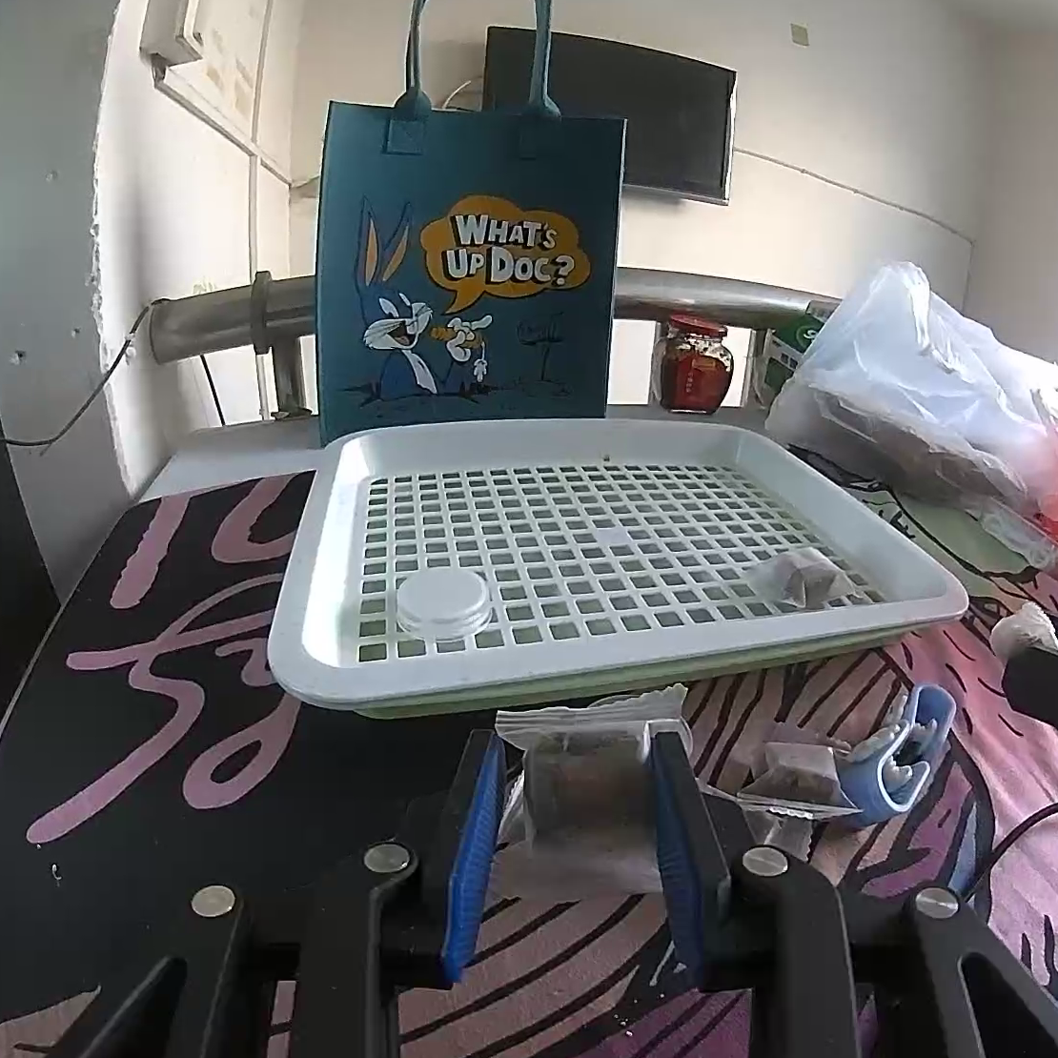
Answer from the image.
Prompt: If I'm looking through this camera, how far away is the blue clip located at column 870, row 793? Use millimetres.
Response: 164 mm, roughly.

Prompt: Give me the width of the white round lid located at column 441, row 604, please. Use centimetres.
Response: 3.8 cm wide.

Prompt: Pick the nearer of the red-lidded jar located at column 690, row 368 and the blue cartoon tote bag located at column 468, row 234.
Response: It's the blue cartoon tote bag.

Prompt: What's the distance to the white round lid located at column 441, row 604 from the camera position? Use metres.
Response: It's about 0.230 m away.

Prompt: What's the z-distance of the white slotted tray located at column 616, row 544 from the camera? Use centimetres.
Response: It's about 30.7 cm away.

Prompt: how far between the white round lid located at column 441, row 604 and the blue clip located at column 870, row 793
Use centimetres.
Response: My estimate is 17.3 cm.

